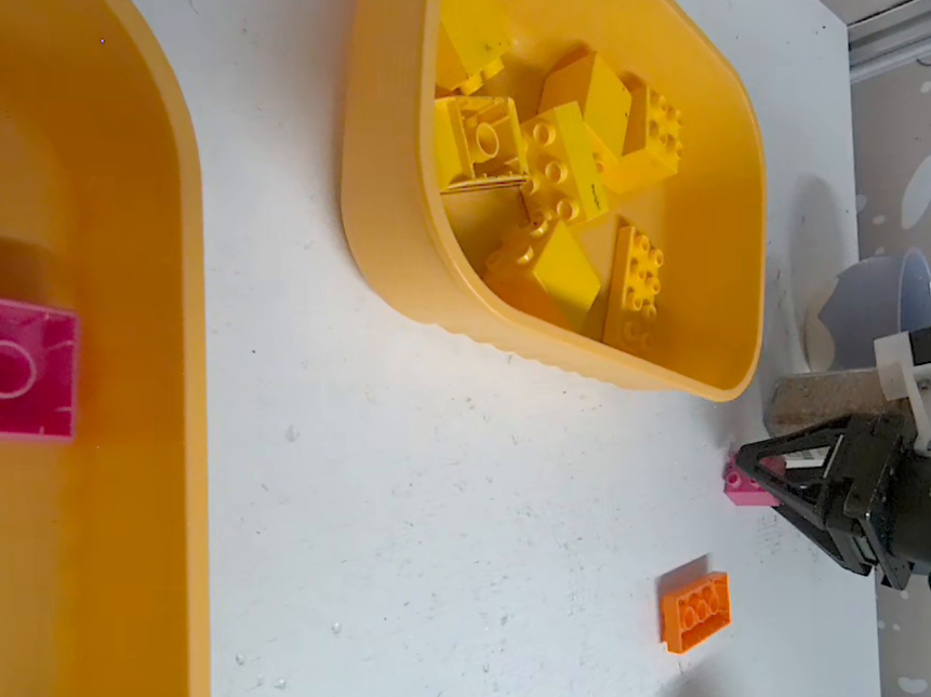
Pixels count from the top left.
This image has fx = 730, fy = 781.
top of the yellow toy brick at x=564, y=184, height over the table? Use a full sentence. The top of the yellow toy brick at x=564, y=184 is 3.8 centimetres above the table.
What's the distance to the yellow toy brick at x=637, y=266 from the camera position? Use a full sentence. Seen from the camera, the yellow toy brick at x=637, y=266 lies at a depth of 39.9 centimetres.
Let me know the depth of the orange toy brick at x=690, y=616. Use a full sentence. The orange toy brick at x=690, y=616 has a depth from the camera of 44.2 centimetres.
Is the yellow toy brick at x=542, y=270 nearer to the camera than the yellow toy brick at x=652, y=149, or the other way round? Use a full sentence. Of the yellow toy brick at x=652, y=149 and the yellow toy brick at x=542, y=270, the camera is closer to the yellow toy brick at x=542, y=270.
